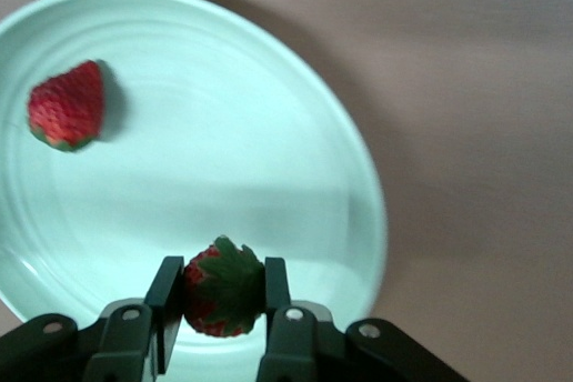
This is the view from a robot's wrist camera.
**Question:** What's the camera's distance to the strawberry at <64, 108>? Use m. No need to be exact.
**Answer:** 0.18 meters

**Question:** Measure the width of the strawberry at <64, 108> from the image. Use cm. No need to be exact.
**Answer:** 3 centimeters

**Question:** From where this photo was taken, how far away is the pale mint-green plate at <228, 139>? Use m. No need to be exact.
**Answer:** 0.19 meters

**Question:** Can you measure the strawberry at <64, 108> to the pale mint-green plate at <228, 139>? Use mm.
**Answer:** 69 millimeters

